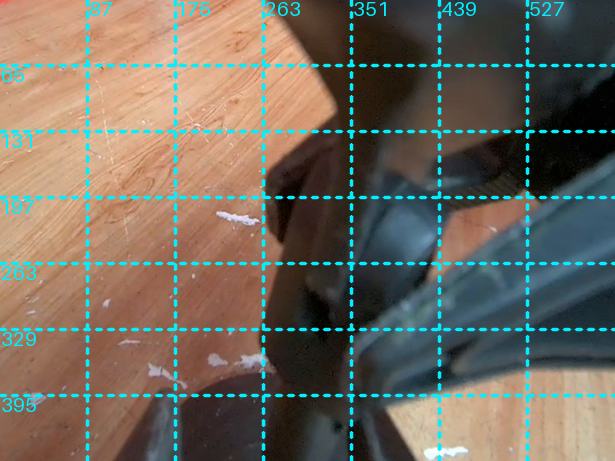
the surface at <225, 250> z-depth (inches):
11
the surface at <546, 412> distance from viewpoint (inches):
9
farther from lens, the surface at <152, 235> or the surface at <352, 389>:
surface at <152, 235>
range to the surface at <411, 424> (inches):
9
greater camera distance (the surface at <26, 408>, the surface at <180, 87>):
surface at <180, 87>
